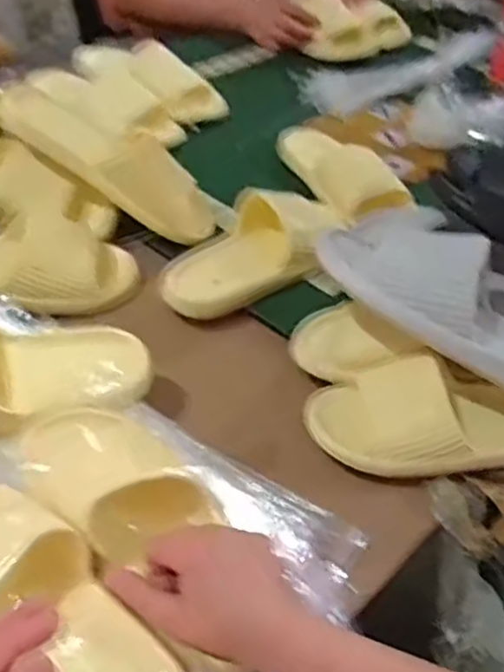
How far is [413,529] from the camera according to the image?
0.553 metres

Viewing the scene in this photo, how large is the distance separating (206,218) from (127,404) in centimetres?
35.4

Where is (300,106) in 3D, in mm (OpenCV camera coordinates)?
(82, -352, 1149)

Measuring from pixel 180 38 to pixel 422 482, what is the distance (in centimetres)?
111.0

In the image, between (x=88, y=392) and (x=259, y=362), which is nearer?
(x=88, y=392)

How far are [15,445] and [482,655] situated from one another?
44.1 cm

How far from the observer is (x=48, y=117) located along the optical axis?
80.2cm

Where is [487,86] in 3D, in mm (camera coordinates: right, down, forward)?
(377, -388, 1127)

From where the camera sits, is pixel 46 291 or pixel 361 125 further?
pixel 361 125

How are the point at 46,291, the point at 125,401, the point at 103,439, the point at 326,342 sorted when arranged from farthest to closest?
the point at 46,291
the point at 326,342
the point at 125,401
the point at 103,439

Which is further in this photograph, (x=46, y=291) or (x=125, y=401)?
(x=46, y=291)

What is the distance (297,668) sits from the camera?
41.5cm

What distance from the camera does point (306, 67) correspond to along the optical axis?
1.181 meters

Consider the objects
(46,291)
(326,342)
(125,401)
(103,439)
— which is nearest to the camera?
(103,439)

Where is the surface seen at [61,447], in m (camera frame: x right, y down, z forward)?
(-0.144, 0.087, 0.528)

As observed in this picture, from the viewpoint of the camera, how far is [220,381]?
26.71 inches

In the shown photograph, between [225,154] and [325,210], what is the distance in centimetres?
20.7

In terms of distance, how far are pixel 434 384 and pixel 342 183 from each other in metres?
0.398

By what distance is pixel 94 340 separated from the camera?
63.5 centimetres

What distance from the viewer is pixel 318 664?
413 millimetres

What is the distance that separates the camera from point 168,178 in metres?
0.847

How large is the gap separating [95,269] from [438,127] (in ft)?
1.824

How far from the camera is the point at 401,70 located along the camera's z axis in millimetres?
1188
